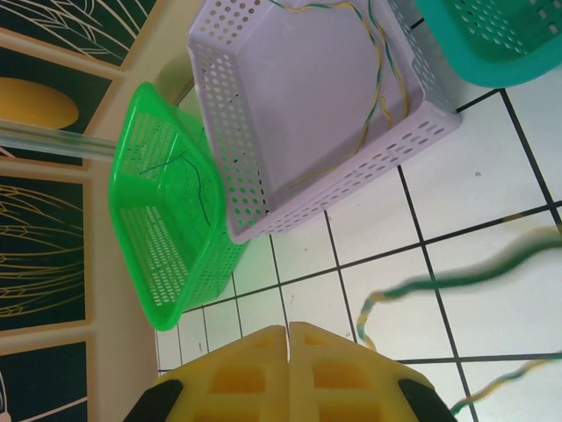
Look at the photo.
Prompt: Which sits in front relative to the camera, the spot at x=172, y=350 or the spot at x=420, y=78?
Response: The spot at x=420, y=78.

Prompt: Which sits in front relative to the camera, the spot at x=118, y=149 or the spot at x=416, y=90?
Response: The spot at x=416, y=90.

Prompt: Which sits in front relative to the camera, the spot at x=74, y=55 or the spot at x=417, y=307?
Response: The spot at x=417, y=307.

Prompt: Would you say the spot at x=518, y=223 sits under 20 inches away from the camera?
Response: Yes.

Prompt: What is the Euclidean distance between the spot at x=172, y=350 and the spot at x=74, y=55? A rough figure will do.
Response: 22 inches.

